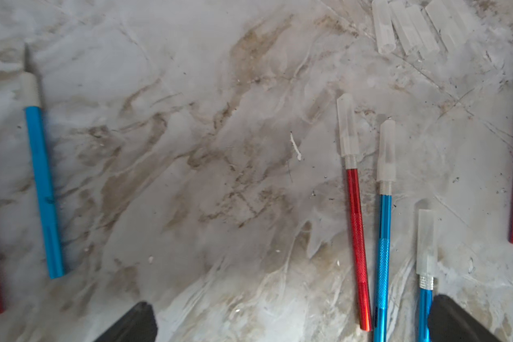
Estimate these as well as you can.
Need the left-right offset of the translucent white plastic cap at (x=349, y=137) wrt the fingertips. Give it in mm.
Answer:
41 to the right
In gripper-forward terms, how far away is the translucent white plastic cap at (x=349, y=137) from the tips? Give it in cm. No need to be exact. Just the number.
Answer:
11
